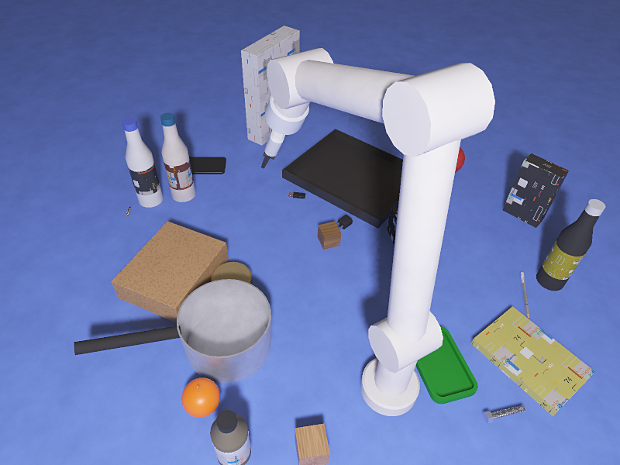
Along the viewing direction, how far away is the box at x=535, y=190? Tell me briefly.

Looks like 114.6 centimeters.

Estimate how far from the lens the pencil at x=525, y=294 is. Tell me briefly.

Estimated at 104.8 centimeters.

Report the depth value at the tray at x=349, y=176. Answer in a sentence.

I'd say 131.2 centimeters.

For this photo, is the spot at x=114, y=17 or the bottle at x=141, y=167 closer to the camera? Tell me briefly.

the bottle at x=141, y=167

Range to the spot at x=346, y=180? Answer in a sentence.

It's 129.9 centimeters away.

